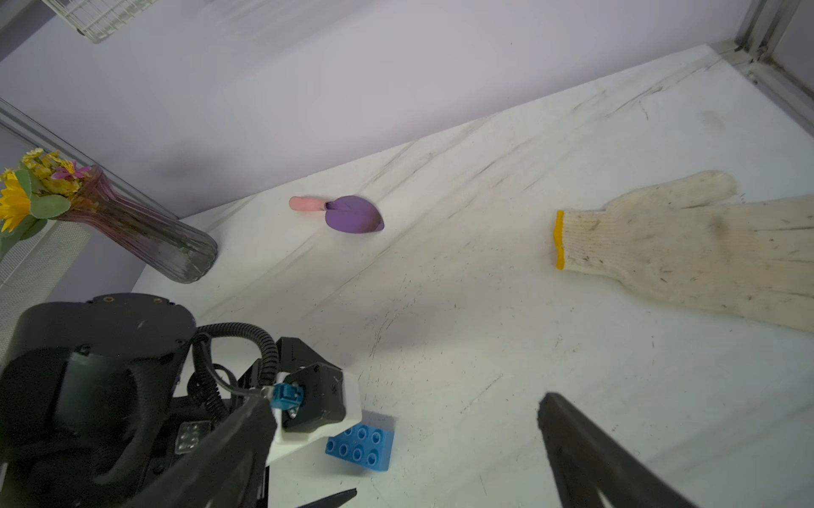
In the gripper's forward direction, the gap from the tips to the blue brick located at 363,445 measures 4 in.
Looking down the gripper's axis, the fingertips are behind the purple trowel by 14 in.
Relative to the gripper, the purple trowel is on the left.
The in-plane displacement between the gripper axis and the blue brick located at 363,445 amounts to 2 in to the left and 8 in down.
